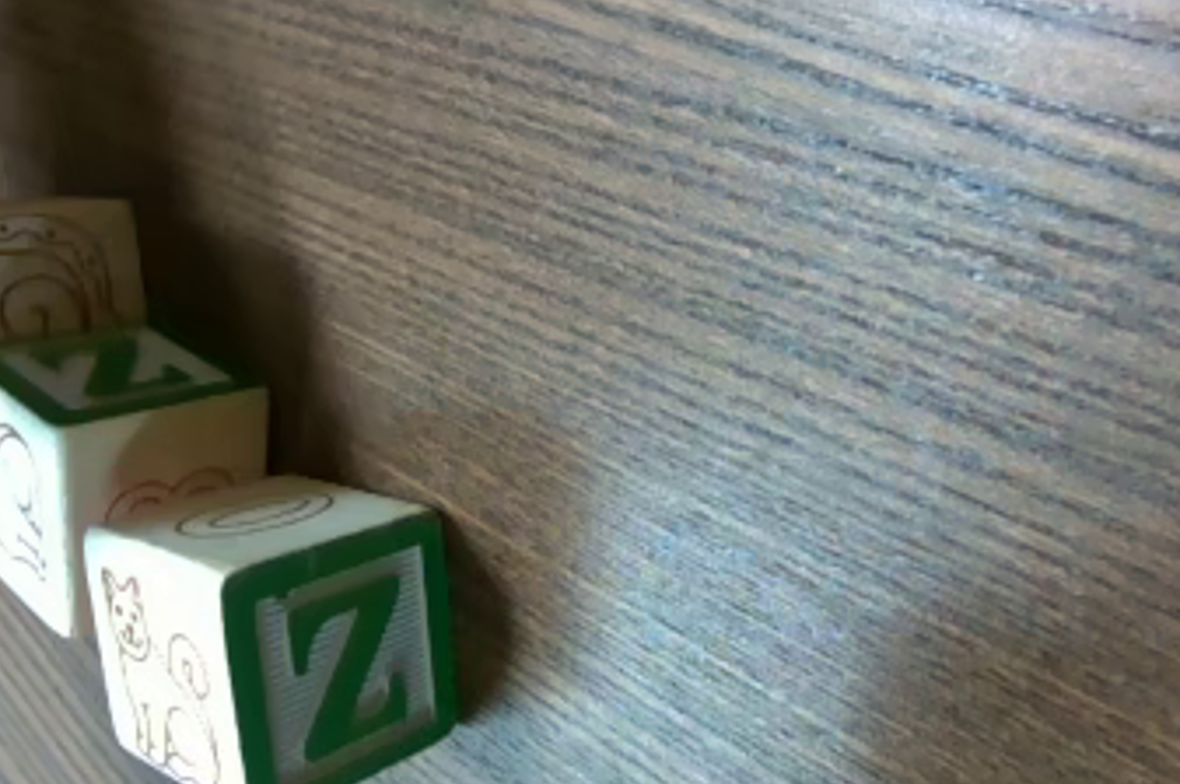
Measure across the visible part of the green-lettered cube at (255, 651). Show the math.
True span ≈ 4.1 cm
Edge pixels: (107, 675), (450, 621)
Span in the image = √((450 − 107)² + (675 − 621)²) = 347 px
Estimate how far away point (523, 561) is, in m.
0.128
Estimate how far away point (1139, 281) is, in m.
0.078
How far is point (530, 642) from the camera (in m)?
0.130
